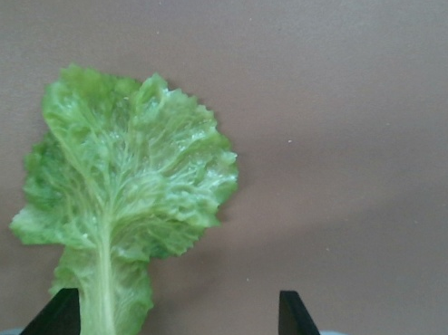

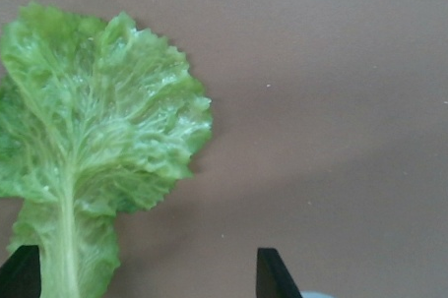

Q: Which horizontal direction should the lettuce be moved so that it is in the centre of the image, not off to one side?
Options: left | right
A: right
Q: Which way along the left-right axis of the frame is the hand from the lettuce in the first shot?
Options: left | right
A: right
